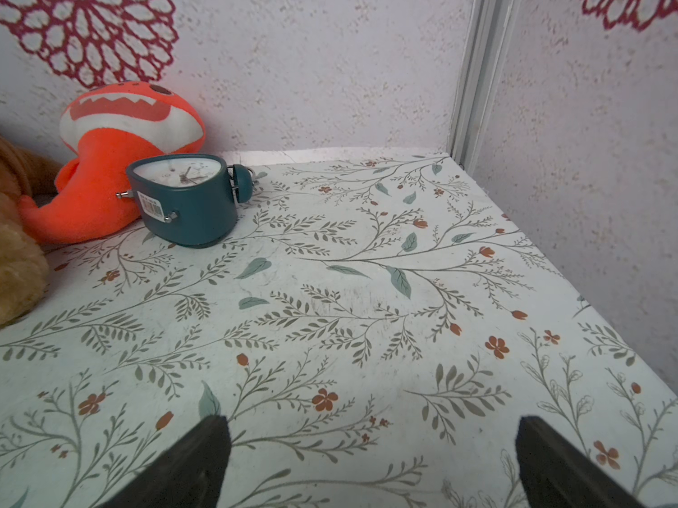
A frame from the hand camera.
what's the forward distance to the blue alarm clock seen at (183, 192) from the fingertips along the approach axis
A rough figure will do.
20 cm
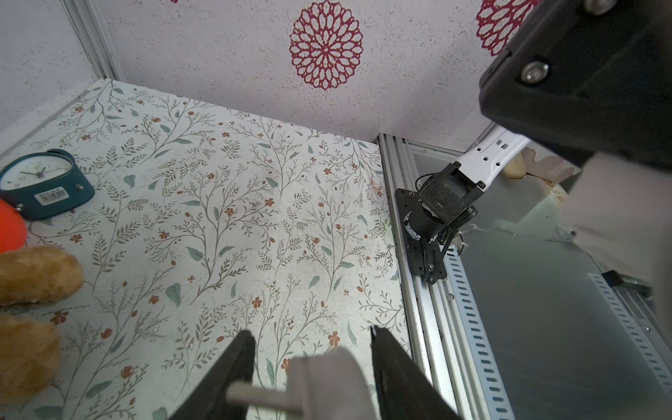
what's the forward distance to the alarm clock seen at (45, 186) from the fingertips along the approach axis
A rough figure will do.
24 cm
